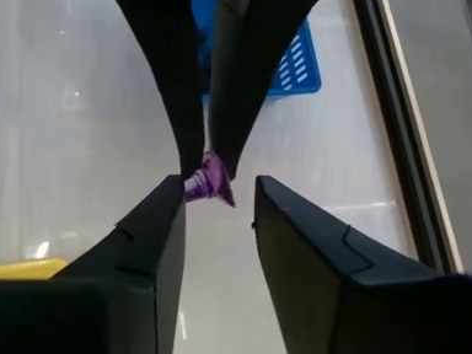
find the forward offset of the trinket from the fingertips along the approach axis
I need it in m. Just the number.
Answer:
0.014
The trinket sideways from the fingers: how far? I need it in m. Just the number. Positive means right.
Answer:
-0.005
